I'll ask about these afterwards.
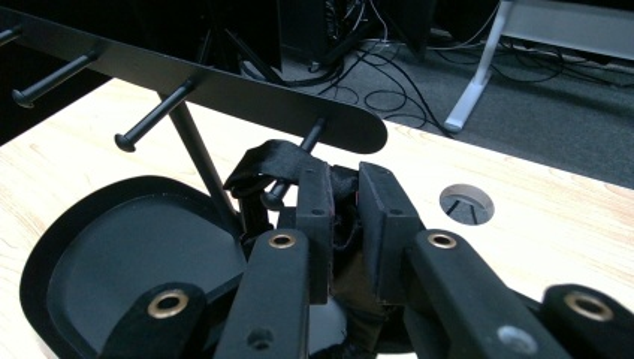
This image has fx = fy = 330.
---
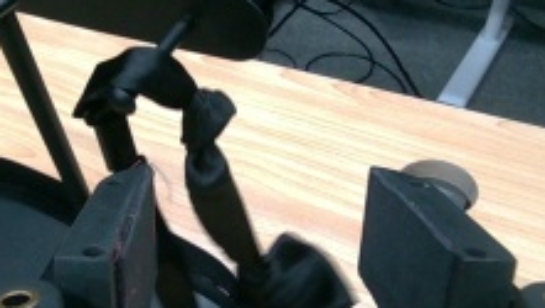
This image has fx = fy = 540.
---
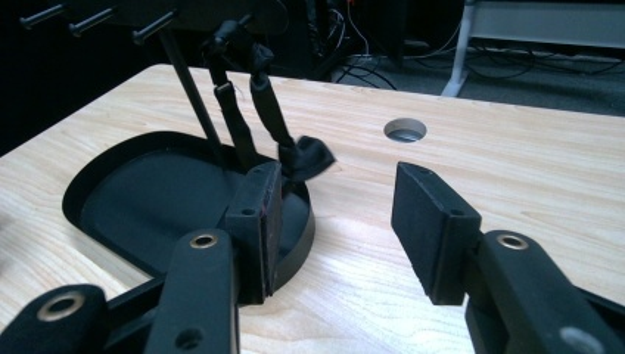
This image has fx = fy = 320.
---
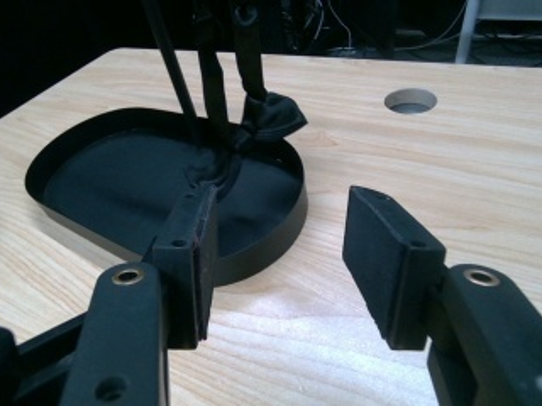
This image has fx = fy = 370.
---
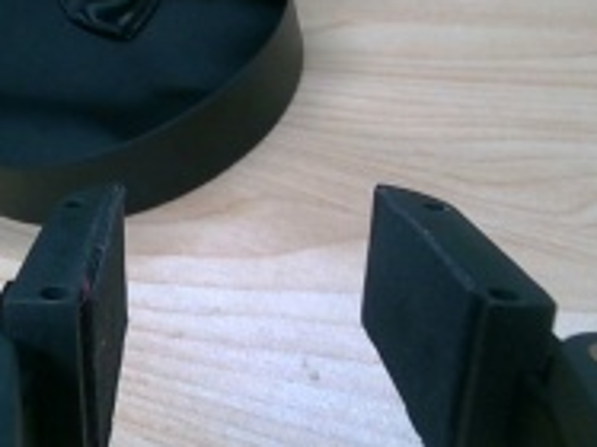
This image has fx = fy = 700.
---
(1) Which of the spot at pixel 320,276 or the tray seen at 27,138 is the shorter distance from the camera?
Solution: The spot at pixel 320,276.
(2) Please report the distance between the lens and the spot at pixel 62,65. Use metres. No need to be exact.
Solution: 0.3 m.
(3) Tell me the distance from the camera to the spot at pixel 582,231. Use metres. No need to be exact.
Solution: 0.2 m.
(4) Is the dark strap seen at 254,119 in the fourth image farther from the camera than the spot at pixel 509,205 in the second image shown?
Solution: No.
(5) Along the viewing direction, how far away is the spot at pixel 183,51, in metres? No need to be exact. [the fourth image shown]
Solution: 0.6 m.
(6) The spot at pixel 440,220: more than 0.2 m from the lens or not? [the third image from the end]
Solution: No.
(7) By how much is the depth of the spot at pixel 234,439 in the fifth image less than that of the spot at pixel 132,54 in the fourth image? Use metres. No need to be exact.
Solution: 0.5 m.
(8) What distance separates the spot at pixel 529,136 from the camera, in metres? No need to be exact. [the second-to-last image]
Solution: 0.3 m.
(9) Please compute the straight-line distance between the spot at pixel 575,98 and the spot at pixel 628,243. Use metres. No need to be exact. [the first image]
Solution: 1.5 m.
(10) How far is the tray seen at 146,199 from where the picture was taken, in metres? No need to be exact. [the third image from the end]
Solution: 0.4 m.
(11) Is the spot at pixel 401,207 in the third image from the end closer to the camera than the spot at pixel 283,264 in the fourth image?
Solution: Yes.
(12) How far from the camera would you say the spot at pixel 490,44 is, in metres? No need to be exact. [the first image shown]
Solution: 1.3 m.
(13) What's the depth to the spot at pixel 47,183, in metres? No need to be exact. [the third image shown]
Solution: 0.4 m.
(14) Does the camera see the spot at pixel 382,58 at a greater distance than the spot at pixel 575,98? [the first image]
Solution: Yes.
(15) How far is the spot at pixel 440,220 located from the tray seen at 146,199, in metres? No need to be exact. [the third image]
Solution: 0.4 m.
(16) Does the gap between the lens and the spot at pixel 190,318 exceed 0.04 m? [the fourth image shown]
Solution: Yes.
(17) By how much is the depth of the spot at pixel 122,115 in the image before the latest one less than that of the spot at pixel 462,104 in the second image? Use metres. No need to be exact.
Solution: 1.0 m.
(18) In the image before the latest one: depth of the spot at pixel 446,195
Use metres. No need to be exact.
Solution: 0.3 m.
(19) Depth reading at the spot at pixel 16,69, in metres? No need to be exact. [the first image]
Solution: 0.7 m.
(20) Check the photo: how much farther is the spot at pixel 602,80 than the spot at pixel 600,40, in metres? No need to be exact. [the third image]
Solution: 0.2 m.
